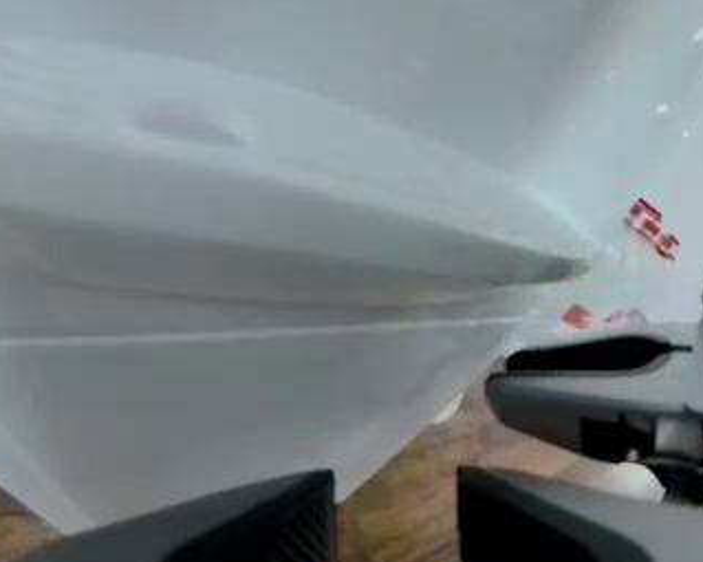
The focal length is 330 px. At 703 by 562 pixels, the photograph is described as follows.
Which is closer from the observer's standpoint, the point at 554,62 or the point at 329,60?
the point at 329,60

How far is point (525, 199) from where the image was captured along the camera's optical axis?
5.19 inches

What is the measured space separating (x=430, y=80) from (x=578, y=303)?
77.9cm

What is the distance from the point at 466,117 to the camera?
110 millimetres

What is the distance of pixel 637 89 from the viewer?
4.50 inches

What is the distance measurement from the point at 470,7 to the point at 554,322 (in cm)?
79.1

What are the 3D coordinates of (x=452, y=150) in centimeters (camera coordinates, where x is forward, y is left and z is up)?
(11.7, -3.7, 4.9)

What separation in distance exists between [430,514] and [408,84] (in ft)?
1.724

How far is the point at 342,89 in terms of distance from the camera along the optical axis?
3.51 inches

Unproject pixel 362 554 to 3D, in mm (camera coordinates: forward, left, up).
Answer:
(345, -11, -349)

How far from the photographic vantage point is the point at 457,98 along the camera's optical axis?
4.07 inches

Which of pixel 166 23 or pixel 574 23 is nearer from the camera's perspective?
pixel 166 23

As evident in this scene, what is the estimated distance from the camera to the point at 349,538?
35.5 centimetres

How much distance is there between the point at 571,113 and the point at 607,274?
72.0 cm

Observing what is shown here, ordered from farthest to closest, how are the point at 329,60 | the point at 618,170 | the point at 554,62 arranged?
the point at 618,170 > the point at 554,62 > the point at 329,60

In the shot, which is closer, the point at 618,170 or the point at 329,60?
the point at 329,60

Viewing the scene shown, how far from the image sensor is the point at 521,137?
0.404ft

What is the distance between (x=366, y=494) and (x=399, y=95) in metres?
0.471

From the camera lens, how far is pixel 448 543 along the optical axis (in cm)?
38.8

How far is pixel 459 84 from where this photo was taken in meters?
0.100

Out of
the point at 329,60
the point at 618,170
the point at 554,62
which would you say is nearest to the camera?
the point at 329,60

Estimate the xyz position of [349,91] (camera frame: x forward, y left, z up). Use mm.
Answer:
(90, 1, 55)
